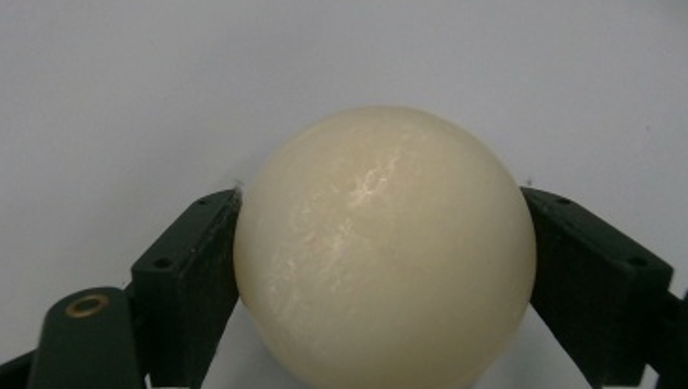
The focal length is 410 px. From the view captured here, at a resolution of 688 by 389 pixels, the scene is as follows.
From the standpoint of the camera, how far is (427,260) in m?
0.074

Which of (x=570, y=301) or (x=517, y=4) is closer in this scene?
(x=570, y=301)

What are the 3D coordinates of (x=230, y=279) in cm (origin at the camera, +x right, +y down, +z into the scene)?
(-2.4, 1.8, 8.6)

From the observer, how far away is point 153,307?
6.7 cm

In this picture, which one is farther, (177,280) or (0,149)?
(0,149)

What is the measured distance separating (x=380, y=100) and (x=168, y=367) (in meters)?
0.107

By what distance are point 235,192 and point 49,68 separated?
0.116m

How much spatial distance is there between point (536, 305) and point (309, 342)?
0.171 feet

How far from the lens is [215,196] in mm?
92

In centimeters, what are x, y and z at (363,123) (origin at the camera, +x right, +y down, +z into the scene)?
(0.4, -1.5, 8.5)

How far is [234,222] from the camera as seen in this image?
3.46 inches

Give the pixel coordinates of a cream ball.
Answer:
[388,252]

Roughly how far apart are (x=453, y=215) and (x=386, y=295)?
0.064ft

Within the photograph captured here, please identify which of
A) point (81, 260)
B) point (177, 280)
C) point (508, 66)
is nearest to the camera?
point (177, 280)

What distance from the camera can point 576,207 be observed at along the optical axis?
0.087 m

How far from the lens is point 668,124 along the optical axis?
0.140 m

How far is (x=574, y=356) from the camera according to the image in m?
0.079

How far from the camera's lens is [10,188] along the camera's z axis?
0.441ft
